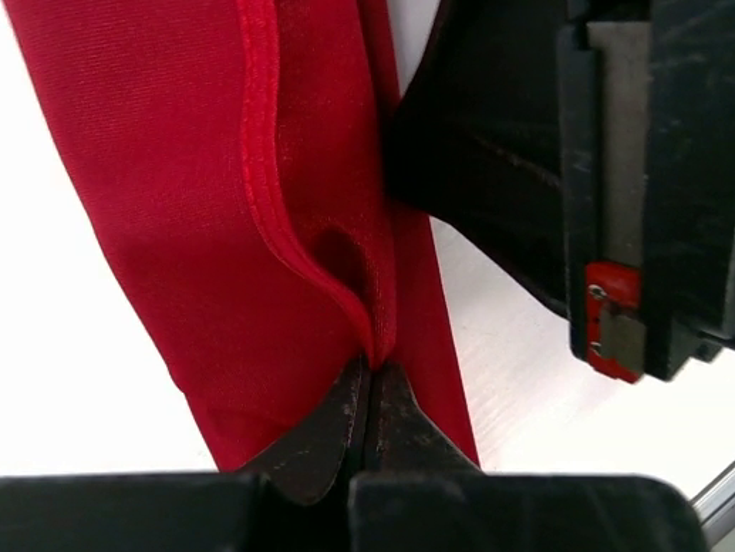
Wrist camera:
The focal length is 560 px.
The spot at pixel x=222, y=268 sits 137 millimeters from the camera.
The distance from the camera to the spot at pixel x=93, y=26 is 130 millimeters.
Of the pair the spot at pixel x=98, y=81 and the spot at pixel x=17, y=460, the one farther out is the spot at pixel x=17, y=460.
